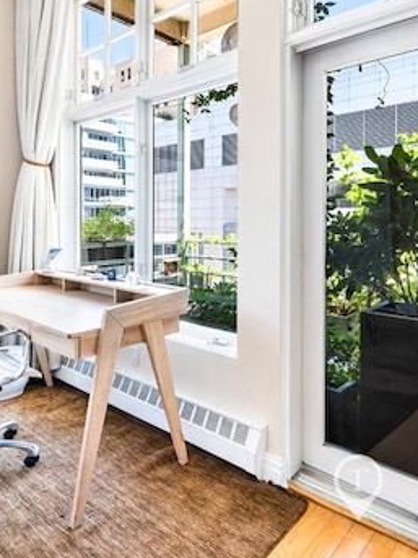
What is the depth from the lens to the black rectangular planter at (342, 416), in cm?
193.4
